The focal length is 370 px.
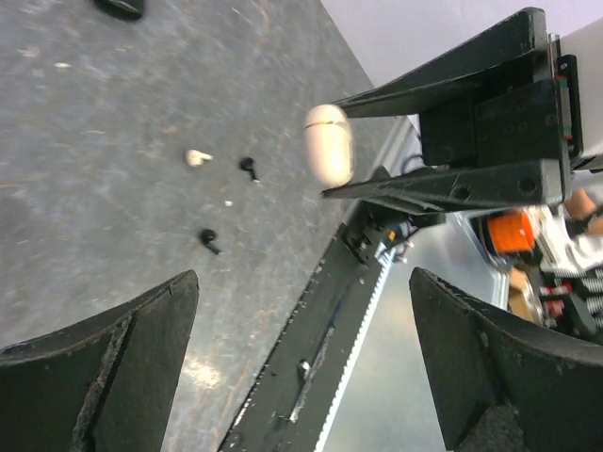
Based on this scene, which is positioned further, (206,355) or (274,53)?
(274,53)

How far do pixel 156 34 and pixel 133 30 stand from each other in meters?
0.027

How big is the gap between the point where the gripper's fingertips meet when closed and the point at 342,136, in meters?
0.089

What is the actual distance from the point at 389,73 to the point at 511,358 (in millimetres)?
772

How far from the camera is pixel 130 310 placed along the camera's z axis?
9.7 cm

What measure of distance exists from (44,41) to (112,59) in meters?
0.057

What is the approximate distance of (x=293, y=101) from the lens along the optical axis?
0.555m

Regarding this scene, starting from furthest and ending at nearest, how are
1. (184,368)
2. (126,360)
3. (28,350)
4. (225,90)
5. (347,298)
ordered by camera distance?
(347,298)
(225,90)
(184,368)
(126,360)
(28,350)

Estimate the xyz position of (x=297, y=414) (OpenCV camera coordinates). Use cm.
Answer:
(-1.1, 21.7, 42.5)

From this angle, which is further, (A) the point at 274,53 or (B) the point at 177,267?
(A) the point at 274,53

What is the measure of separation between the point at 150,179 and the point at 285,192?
184mm

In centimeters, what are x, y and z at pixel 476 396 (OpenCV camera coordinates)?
(4.2, 4.2, 9.0)

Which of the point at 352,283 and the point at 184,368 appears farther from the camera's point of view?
the point at 352,283

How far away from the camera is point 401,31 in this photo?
0.694m

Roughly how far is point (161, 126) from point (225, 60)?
0.487 feet

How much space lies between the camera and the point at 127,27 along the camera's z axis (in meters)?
0.390

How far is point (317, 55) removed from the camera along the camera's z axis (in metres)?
0.629

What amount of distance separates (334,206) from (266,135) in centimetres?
15.2

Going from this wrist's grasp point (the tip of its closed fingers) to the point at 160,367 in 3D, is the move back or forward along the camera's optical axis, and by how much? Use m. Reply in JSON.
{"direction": "back", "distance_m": 0.038}

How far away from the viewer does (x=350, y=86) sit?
2.239 feet

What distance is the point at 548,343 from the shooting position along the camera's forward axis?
77mm

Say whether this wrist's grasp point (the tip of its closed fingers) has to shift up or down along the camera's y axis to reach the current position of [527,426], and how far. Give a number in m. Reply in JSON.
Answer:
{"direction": "down", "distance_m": 0.020}

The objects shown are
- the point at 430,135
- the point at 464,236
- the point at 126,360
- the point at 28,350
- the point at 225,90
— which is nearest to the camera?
the point at 28,350

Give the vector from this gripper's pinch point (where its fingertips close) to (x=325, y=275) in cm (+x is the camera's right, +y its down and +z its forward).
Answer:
(2.7, 4.8, 36.4)

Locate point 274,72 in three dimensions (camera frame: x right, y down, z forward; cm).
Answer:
(-4.7, -22.9, 54.1)

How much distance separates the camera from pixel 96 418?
7.8cm

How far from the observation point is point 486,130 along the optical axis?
0.207m
